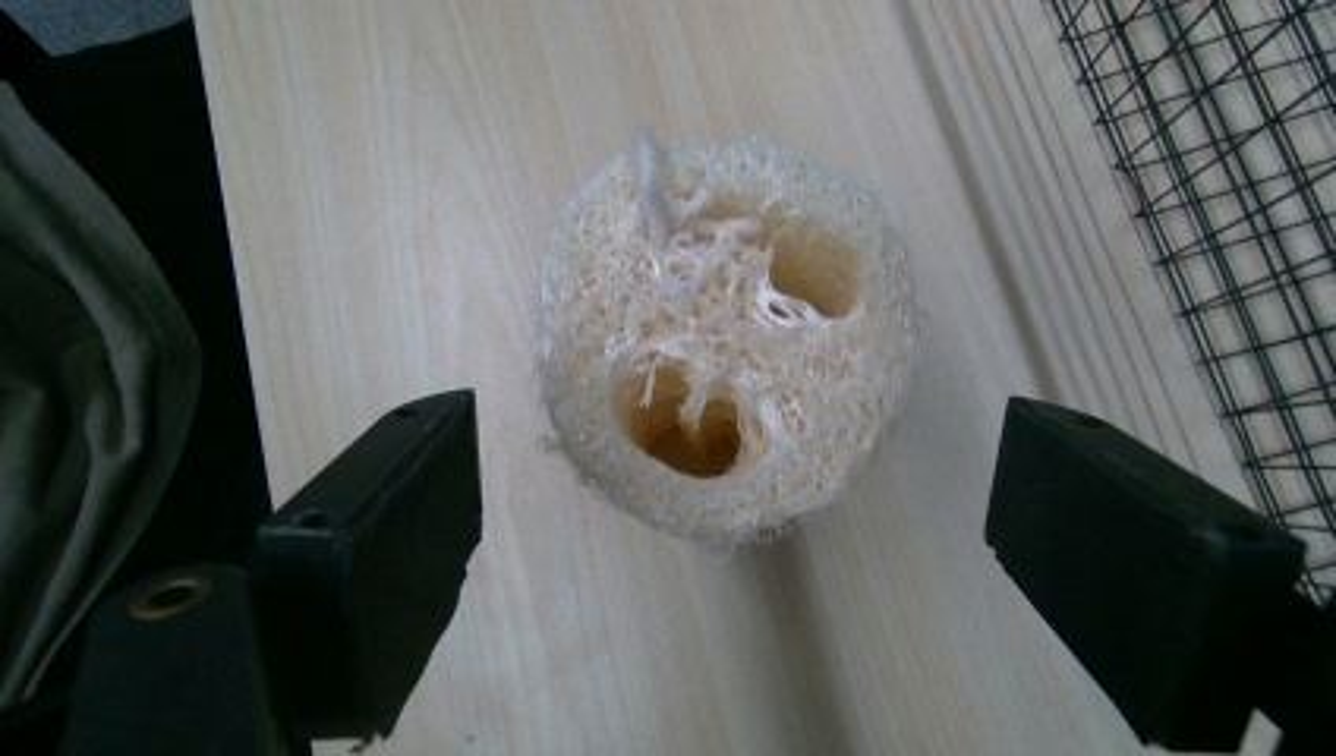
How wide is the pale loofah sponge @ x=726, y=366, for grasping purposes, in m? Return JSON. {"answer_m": 0.057}
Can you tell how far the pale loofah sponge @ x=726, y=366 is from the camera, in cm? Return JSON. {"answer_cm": 10.4}
